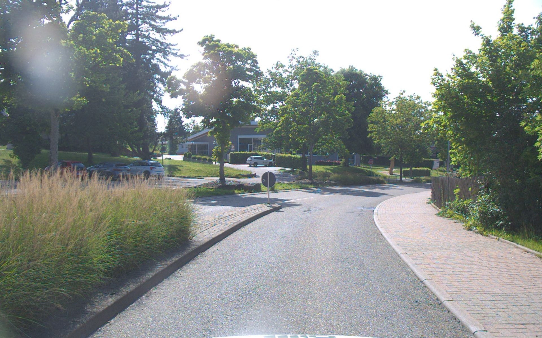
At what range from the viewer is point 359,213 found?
1680cm

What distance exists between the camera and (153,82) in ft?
168

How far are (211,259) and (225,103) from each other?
21348 mm

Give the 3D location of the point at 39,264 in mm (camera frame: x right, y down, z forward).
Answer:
(-1873, 742, 3624)

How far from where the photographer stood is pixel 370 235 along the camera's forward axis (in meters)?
10.8

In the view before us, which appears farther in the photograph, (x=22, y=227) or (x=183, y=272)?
(x=183, y=272)

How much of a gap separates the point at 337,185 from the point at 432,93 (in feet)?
106

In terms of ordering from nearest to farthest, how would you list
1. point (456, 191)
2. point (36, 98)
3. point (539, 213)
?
1. point (539, 213)
2. point (456, 191)
3. point (36, 98)

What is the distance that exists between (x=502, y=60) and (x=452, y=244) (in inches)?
172

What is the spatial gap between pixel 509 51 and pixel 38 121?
103 feet

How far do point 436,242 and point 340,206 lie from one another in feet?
33.3

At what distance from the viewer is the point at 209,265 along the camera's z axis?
706cm

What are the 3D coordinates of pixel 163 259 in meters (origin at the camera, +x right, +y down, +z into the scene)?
(-1.66, 1.32, 6.75)

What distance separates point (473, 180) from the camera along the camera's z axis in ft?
40.1

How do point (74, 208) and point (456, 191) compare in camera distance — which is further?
point (456, 191)

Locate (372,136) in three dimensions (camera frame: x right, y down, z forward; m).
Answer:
(12.90, -3.79, 60.58)

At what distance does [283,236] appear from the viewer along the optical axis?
10.2 meters

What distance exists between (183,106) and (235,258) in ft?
73.4

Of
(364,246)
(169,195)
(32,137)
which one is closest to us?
(169,195)

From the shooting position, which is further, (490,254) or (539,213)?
(539,213)

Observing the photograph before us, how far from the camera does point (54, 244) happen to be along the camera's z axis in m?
3.89

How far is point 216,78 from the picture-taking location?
1063 inches

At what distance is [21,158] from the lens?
108 ft
